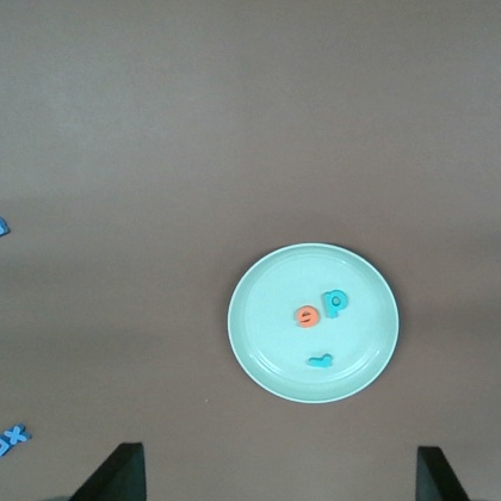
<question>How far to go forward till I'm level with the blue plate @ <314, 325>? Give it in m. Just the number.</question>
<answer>0.392</answer>
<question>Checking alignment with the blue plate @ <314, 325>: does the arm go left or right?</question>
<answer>right</answer>
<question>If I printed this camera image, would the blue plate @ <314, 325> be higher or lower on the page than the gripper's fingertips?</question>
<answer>higher</answer>
